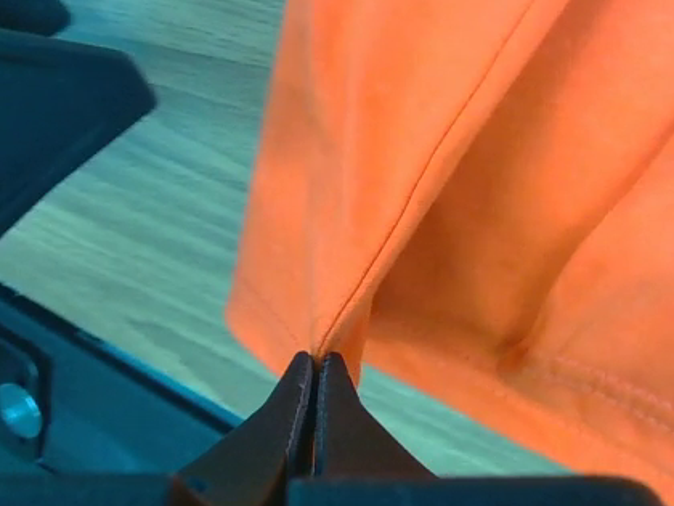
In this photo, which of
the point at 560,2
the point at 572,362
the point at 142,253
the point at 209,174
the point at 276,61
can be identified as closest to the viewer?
the point at 560,2

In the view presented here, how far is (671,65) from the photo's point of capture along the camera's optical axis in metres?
0.144

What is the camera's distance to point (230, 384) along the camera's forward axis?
0.245 metres

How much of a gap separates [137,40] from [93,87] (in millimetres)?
105

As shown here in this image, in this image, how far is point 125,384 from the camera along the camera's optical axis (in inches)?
10.89

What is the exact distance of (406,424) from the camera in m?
0.212

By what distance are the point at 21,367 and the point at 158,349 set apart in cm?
8.9

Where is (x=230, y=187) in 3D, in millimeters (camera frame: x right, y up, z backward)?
(-36, 22, -217)

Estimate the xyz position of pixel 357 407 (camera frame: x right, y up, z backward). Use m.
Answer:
(0.003, -0.027, -0.108)

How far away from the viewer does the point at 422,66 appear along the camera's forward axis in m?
0.155

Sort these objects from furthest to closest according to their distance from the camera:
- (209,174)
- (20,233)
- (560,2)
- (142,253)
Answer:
1. (20,233)
2. (142,253)
3. (209,174)
4. (560,2)

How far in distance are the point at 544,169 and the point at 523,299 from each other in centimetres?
3.7

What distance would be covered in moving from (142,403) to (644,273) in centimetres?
21.2

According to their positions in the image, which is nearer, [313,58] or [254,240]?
[313,58]

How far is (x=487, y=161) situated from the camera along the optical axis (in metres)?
0.168

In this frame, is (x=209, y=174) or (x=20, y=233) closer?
(x=209, y=174)

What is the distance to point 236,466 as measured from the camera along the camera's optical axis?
0.269ft

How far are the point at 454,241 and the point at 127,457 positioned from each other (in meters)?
0.199

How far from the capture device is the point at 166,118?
0.220 meters

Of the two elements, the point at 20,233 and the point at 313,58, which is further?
the point at 20,233

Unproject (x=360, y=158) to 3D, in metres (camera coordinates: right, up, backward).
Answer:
(0.006, 0.023, -0.158)

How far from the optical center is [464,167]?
171mm

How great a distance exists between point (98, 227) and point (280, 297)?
0.096 meters
